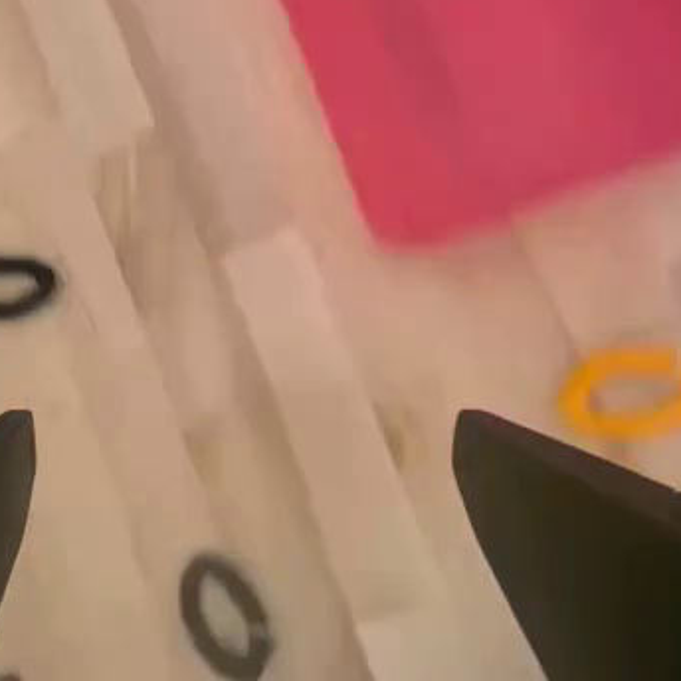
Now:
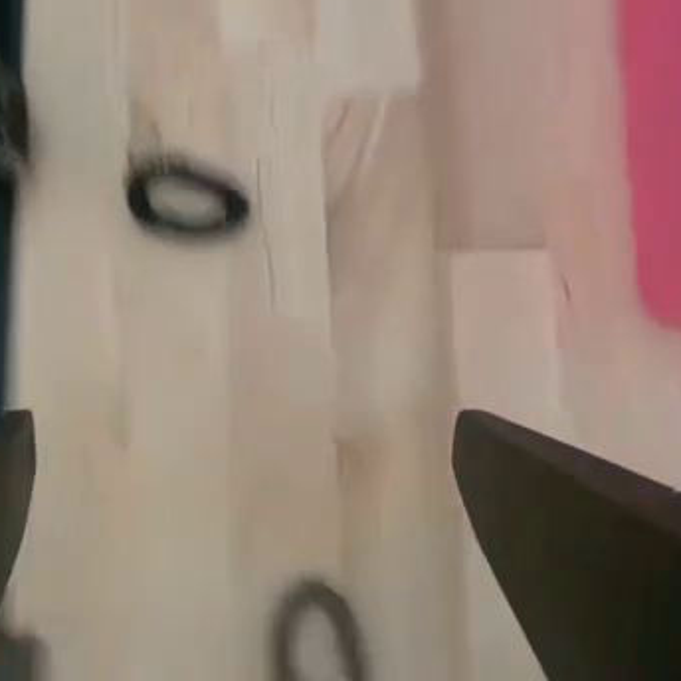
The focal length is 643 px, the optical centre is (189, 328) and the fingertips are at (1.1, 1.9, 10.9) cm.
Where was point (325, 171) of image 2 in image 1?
[104, 222]
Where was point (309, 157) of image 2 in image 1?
[89, 214]
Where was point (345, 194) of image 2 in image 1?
[125, 237]
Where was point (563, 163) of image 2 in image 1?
[284, 148]
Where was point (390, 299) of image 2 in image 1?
[188, 310]
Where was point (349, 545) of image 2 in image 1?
[218, 516]
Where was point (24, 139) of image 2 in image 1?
out of view
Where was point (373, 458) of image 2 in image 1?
[211, 441]
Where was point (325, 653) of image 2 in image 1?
[227, 607]
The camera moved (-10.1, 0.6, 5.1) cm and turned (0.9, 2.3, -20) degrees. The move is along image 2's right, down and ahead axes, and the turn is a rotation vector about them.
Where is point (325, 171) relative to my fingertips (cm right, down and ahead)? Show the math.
In image 1: (104, 222)
Lens distortion: small
Corrected for the turn = (104, 222) rotated by (-0.9, -2.3, 20) degrees = (118, 204)
Shift in x = 118 - 325 = -207 px
Pixels from centre = 118 - 189 = -71 px
Depth = (focal length * move right - pixels from centre * move ahead) / shift = (643 * (-10.1) - (-71) * 5.1) / (-207) = (-6494.3 - (-362.1)) / (-207) = -6132.2 / (-207) = 29.6 cm
Right of the camera = (x - centre x) * depth / focal length = (325 - 189) * 29.6 / 643 = 6.3 cm
Down from the camera = (y - centre y) * depth / focal length = (171 - 328) * 29.6 / 643 = -7.2 cm
From the fingertips = (right, down, depth) - fingertips = (6.3, -7.2, 29.6) - (1.1, 1.9, 10.9) = (5.2, -9.1, 18.7) cm
Would closing now pinch that exact spot? no
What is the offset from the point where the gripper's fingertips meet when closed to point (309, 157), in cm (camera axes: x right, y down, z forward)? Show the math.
In image 1: (89, 214)
Lens distortion: small
Corrected for the turn = (89, 214) rotated by (-0.9, -2.3, 20) degrees = (107, 192)
Shift in x = 107 - 309 = -202 px
Pixels from centre = 107 - 189 = -82 px
Depth = (focal length * move right - pixels from centre * move ahead) / shift = (643 * (-10.1) - (-82) * 5.1) / (-202) = (-6494.3 - (-418.2)) / (-202) = -6076.1 / (-202) = 30.1 cm
Right of the camera = (x - centre x) * depth / focal length = (309 - 189) * 30.1 / 643 = 5.6 cm
Down from the camera = (y - centre y) * depth / focal length = (157 - 328) * 30.1 / 643 = -8.0 cm
From the fingertips = (right, down, depth) - fingertips = (5.6, -8.0, 30.1) - (1.1, 1.9, 10.9) = (4.5, -9.9, 19.2) cm
Would closing now pinch that exact spot? no
